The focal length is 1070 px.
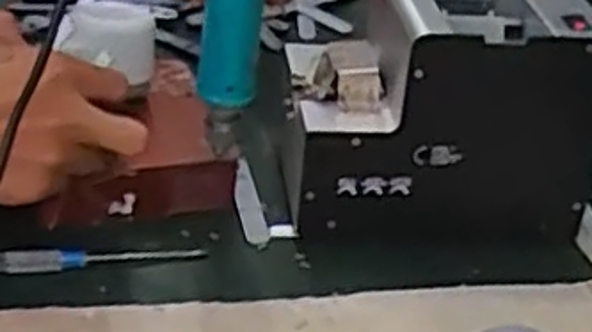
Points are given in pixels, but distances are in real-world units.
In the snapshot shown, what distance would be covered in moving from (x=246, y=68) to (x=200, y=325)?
15.2 cm

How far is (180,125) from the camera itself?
2.406 feet

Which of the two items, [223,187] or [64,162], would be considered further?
[223,187]

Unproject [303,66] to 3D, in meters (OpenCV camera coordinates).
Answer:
(0.005, -0.066, 0.713)

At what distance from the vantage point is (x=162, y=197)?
26.52 inches

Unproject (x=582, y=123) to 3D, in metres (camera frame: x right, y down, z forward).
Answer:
(0.171, -0.026, 0.661)

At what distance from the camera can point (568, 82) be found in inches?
25.38

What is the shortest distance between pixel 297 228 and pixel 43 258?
6.34 inches

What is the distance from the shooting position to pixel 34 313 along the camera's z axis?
586 millimetres

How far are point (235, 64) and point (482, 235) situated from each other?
0.194 metres

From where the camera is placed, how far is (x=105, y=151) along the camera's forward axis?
60.0 cm

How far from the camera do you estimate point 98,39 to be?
25.98 inches

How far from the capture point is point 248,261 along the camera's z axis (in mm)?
653

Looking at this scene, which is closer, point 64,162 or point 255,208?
point 64,162

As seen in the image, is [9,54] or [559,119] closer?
[9,54]

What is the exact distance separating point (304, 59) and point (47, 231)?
0.682 ft

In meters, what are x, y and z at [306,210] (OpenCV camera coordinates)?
(0.006, 0.027, 0.666)

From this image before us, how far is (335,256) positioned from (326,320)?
0.197 feet

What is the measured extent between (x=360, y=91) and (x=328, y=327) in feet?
0.500

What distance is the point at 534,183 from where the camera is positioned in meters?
0.678

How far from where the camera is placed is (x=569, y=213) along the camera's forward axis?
2.269 feet
